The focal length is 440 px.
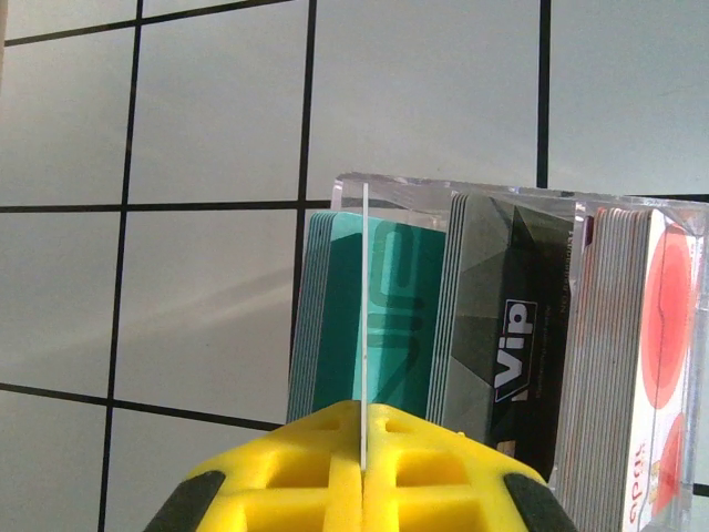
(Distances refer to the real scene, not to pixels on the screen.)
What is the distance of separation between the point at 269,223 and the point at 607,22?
0.517 ft

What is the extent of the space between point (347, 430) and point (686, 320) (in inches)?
4.36

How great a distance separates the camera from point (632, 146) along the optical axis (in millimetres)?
160

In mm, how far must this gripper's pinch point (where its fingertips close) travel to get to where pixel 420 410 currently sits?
39

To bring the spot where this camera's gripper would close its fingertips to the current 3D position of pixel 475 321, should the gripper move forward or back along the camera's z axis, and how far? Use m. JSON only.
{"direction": "forward", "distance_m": 0.027}

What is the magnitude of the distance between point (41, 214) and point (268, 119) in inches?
5.70

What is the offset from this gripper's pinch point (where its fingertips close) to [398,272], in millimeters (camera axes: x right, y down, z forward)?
(12, -33, 31)

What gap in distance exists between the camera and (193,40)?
220mm

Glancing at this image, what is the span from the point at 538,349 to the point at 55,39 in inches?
11.71

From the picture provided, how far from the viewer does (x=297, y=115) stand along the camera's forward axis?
200 mm

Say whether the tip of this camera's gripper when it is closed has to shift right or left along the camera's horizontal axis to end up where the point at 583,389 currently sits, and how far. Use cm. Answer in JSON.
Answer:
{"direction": "right", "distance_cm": 5.8}

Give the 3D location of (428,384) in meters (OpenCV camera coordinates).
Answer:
(0.022, 0.034, 0.129)

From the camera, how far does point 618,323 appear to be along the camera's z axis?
110 mm

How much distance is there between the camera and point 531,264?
12.9 cm

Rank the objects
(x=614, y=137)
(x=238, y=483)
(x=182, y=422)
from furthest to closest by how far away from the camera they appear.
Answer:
(x=182, y=422), (x=614, y=137), (x=238, y=483)

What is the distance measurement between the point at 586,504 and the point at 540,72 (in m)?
0.15

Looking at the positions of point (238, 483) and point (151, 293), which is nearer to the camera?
point (238, 483)

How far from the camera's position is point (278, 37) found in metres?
0.21

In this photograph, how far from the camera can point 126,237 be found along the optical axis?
0.22 m

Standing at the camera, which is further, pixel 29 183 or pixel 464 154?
pixel 29 183

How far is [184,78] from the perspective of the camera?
220 millimetres

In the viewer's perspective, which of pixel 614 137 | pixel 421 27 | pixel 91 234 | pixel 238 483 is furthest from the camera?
pixel 91 234

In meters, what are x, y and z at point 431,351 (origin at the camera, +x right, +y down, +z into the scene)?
(0.023, 0.025, 0.130)

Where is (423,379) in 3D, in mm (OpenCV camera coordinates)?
(21, 33, 129)

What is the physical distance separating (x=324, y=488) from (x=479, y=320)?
0.07 metres

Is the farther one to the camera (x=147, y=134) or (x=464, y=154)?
(x=147, y=134)

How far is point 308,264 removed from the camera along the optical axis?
0.12 metres
